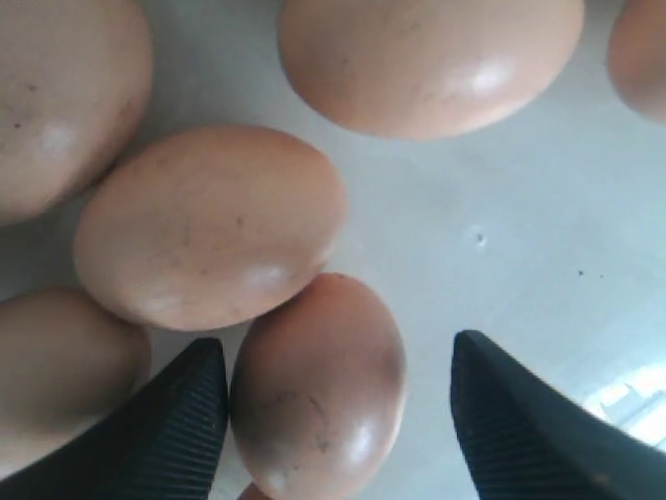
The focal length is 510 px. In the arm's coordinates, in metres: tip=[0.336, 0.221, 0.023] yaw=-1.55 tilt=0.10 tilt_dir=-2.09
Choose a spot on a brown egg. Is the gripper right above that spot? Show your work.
Brown egg: at (317, 384)
Going straight down, the gripper lands at: (338, 374)
Offset right in the image ≈ -0.006 m
Offset up in the image ≈ 0.009 m
Image right, in the arm's axes = (cos(yaw), sin(yaw)) = (cos(-1.55), sin(-1.55)) = (0.021, -1.000)
Image up, in the arm's axes = (-sin(yaw), cos(yaw)) = (1.000, 0.021)
Move = offset right × image right + offset up × image up = -0.006 × (0.021, -1.000) + 0.009 × (1.000, 0.021) = (0.009, 0.006) m
Goal = tip + move = (0.336, 0.221) + (0.009, 0.006) = (0.345, 0.227) m
Distance to move = √(0.009² + 0.006²) = 0.011 m
Lined up (within 0.02 m)? 0.011 < 0.02, so yes
